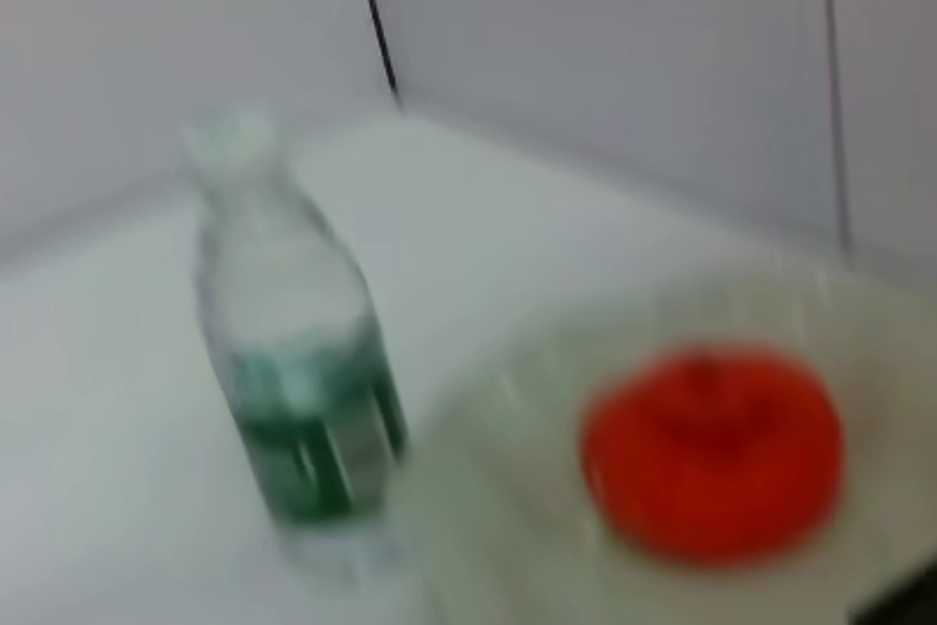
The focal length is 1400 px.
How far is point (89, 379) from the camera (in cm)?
71.6
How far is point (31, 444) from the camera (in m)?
0.672
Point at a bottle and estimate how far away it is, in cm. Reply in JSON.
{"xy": [296, 384], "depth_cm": 47.5}
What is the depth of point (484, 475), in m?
0.496
